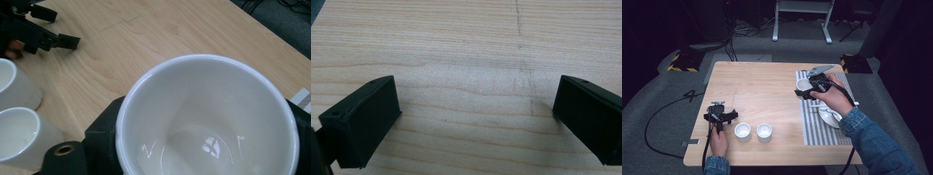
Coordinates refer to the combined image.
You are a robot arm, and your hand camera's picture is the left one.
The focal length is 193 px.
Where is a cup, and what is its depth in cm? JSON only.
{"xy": [208, 128], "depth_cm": 10.8}
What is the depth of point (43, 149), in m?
0.227
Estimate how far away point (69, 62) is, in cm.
34.8
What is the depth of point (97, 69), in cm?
34.4
